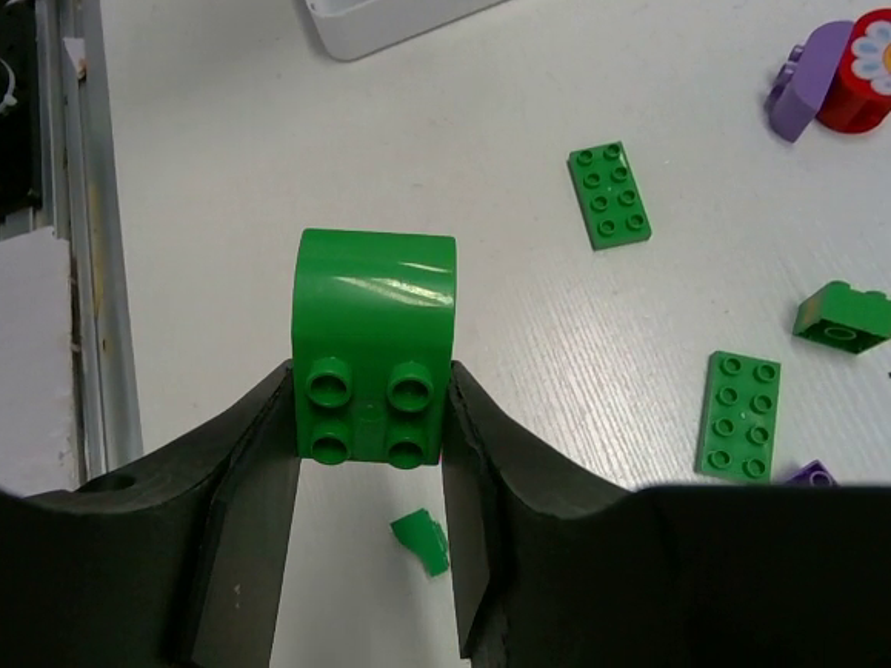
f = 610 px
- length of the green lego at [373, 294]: 50 mm
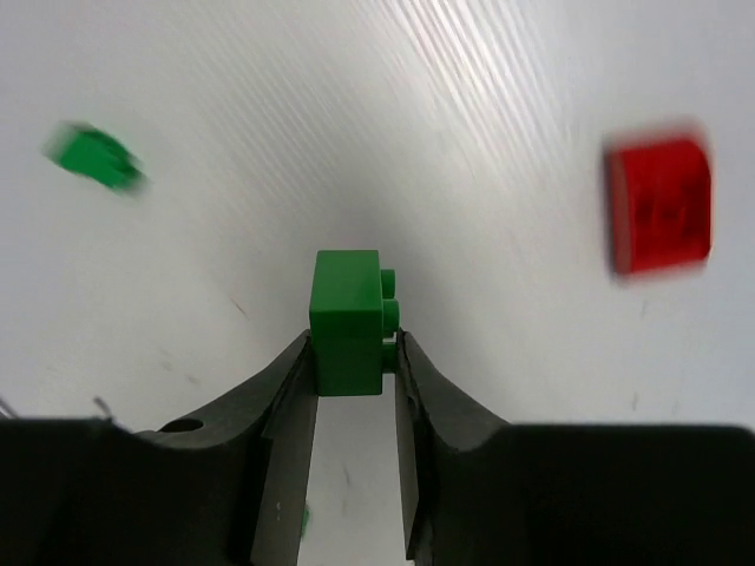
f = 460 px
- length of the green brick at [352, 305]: 43 mm
